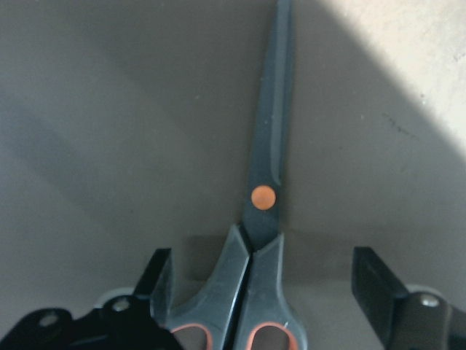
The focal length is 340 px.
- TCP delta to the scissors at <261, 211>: 0.2 cm left, 2.5 cm up and 0.8 cm back
